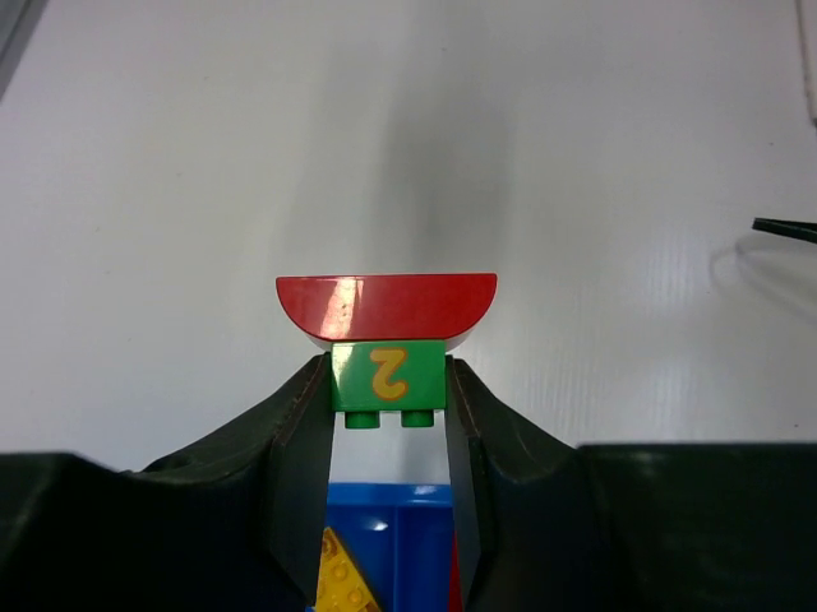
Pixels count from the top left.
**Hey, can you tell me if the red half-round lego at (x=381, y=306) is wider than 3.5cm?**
No.

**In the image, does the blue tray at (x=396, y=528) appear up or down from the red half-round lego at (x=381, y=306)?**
down

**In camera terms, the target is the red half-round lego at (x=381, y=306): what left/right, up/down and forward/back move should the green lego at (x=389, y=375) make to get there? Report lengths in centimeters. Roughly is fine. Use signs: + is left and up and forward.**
[0, 2, 0]

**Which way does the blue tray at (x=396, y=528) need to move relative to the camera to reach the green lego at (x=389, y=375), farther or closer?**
closer

